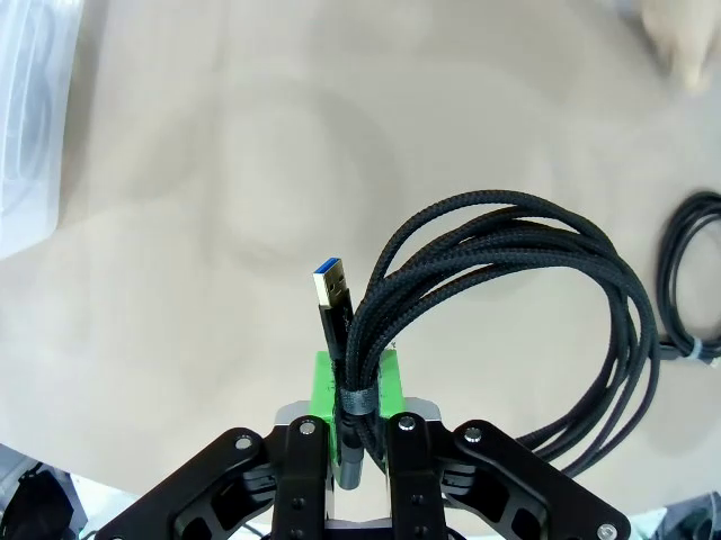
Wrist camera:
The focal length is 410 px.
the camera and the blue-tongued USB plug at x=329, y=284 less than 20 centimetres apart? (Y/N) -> Y.
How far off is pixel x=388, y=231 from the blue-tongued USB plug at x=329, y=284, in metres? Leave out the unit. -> 0.158
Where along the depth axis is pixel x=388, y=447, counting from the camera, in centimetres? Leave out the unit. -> 9.8
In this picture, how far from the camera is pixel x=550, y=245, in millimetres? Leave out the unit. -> 125
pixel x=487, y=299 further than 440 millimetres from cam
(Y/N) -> N.
